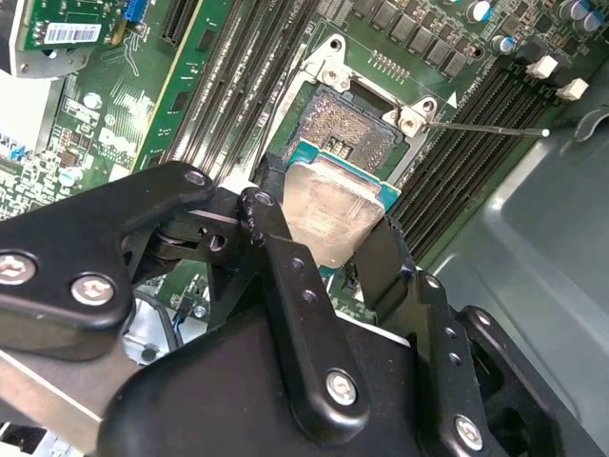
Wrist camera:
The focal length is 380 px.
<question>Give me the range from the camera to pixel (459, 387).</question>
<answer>7.7 centimetres</answer>
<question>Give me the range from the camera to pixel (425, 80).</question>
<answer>18.7 centimetres</answer>
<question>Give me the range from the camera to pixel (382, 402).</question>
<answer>7.2 centimetres</answer>
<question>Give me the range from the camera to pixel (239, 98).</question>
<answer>18.7 centimetres</answer>
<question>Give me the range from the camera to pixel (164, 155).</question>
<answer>19.4 centimetres</answer>
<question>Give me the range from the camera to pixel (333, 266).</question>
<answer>16.4 centimetres</answer>
